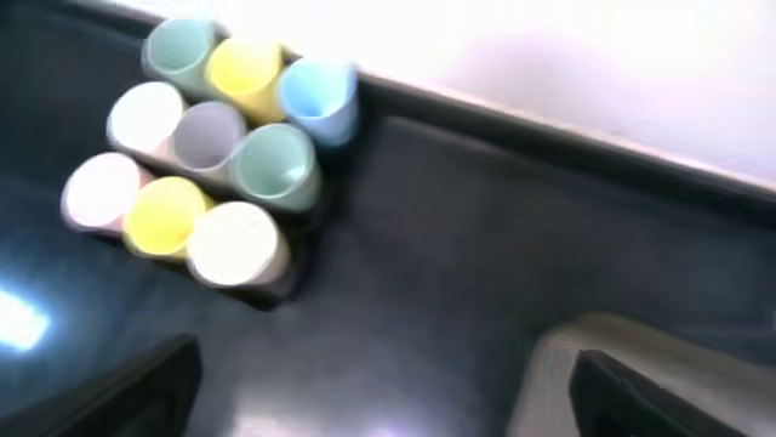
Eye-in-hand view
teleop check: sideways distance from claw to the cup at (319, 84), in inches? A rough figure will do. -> left 3
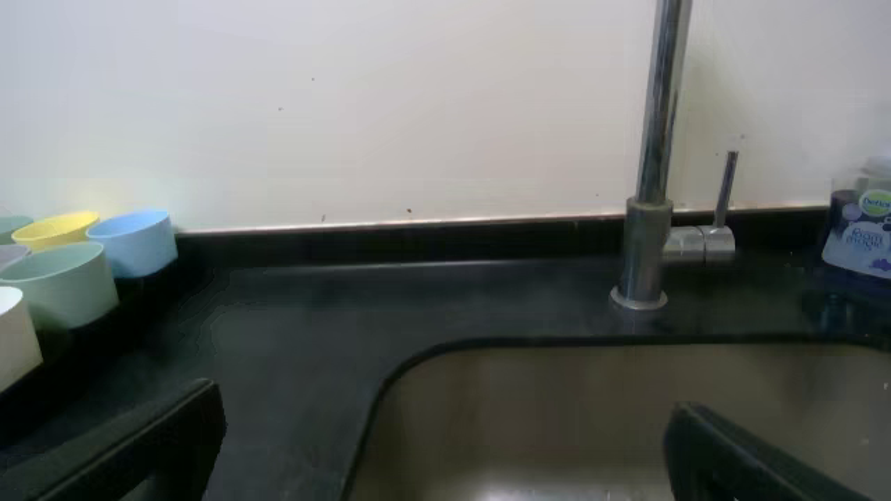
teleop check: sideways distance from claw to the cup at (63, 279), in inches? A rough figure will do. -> left 13
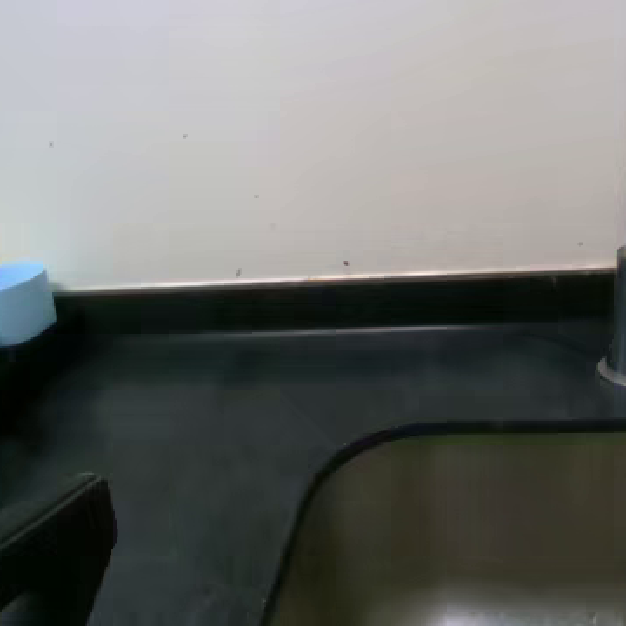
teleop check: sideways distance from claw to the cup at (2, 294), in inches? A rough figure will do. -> left 12
